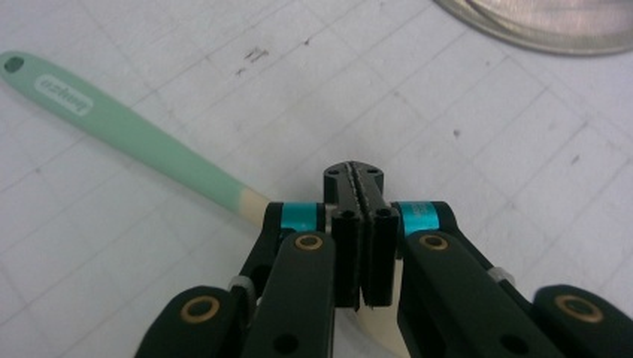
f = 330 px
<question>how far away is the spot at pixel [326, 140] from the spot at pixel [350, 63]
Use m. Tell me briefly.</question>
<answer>Best guess: 0.035 m.</answer>
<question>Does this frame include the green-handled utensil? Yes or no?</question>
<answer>Yes</answer>
